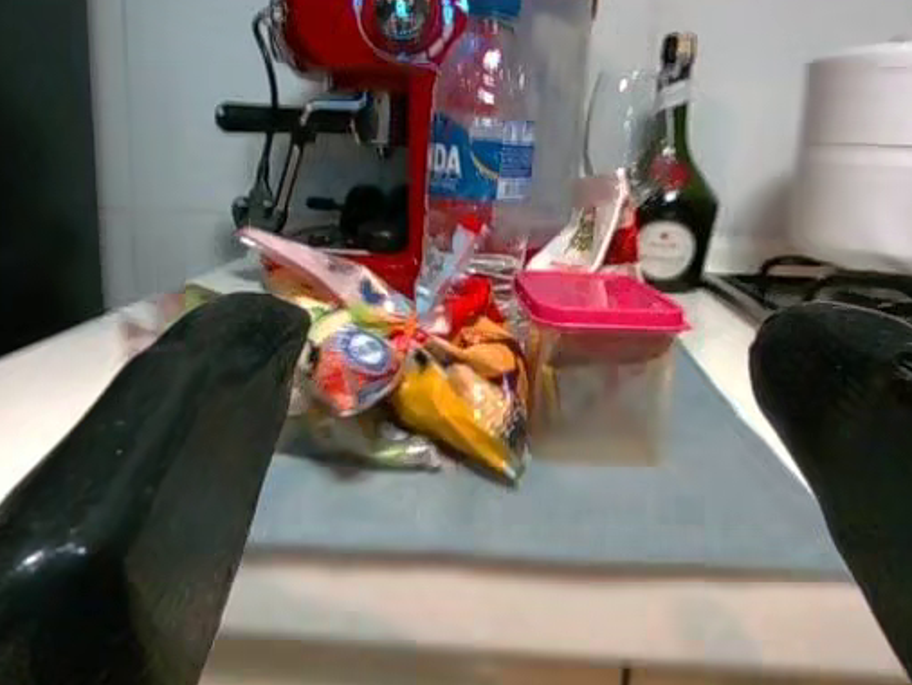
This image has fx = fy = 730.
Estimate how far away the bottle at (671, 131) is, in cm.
69.6
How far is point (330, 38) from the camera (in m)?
0.56
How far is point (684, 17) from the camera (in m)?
0.78
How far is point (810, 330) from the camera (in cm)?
9.0
